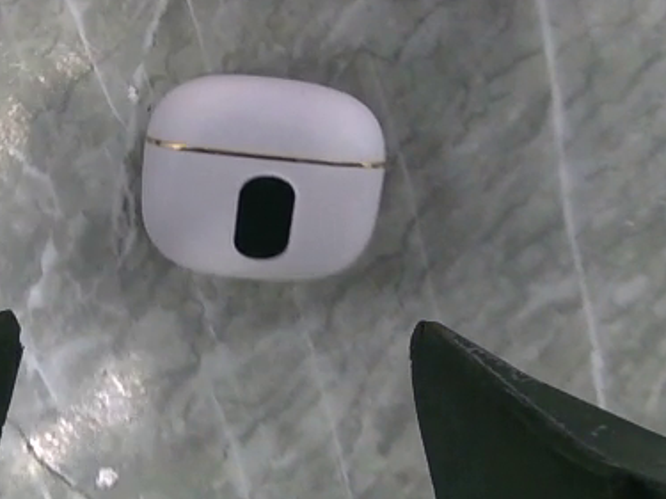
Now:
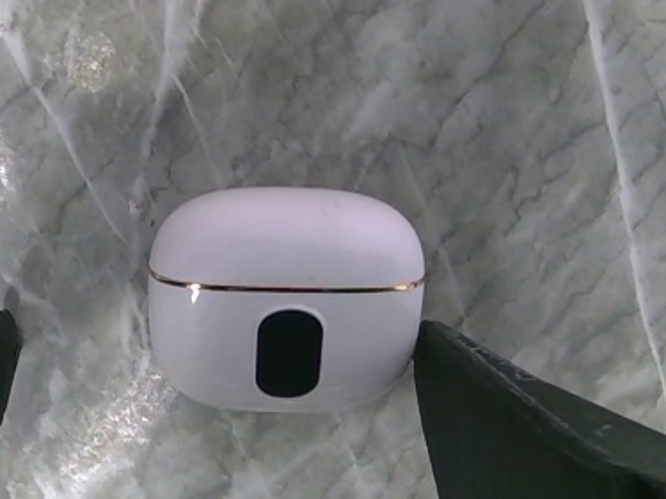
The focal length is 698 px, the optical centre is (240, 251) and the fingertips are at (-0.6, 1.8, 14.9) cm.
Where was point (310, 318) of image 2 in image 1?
[285, 185]
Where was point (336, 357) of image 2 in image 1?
[304, 226]
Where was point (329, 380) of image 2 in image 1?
[297, 246]
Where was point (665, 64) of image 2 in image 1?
[594, 4]
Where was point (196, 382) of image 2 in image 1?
[177, 244]
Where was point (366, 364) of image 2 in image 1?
[330, 238]
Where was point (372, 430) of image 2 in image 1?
[329, 321]
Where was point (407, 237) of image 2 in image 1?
[372, 126]
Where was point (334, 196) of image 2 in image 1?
[312, 87]
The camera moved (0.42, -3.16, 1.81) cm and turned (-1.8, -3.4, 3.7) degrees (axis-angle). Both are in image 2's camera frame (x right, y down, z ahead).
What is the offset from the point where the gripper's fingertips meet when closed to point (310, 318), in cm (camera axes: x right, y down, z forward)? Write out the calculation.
Match in image 1: (285, 185)
Lens distortion: small
Without the rotation = (285, 185) rotated by (1.8, 3.4, -3.7) degrees = (322, 158)
Parallax in y = 158 - 318 = -160 px
Pixels from centre = 158 - 251 = -93 px
Depth = (focal length × move down - pixels from centre × move ahead) / parallax = (698 × (-3.16) - (-93) × 1.81) / (-160) = (-2205.68 - (-168.33)) / (-160) = -2037.35 / (-160) = 12.7 cm
Right of the camera = (x - centre x) × depth / focal length = (310 - 240) × 12.7 / 698 = 1.3 cm
Down from the camera = (y - centre y) × depth / focal length = (318 - 251) × 12.7 / 698 = 1.2 cm
From the fingertips = (right, down, depth) - fingertips = (1.3, 1.2, 12.7) - (-0.6, 1.8, 14.9) = (1.9, -0.6, -2.2) cm
Would the fingertips close on that exact spot? no
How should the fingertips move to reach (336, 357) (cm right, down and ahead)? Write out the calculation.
Match in image 1: (304, 226)
Lens distortion: small
Without the rotation = (304, 226) rotated by (1.8, 3.4, -3.7) degrees = (344, 198)
Parallax in y = 198 - 357 = -159 px
Pixels from centre = 198 - 251 = -53 px
Depth = (focal length × move down - pixels from centre × move ahead) / parallax = (698 × (-3.16) - (-53) × 1.81) / (-159) = (-2205.68 - (-95.93)) / (-159) = -2109.75 / (-159) = 13.3 cm
Right of the camera = (x - centre x) × depth / focal length = (336 - 240) × 13.3 / 698 = 1.8 cm
Down from the camera = (y - centre y) × depth / focal length = (357 - 251) × 13.3 / 698 = 2.0 cm
From the fingertips = (right, down, depth) - fingertips = (1.8, 2.0, 13.3) - (-0.6, 1.8, 14.9) = (2.4, 0.2, -1.6) cm
Would the fingertips close on that exact spot? maybe
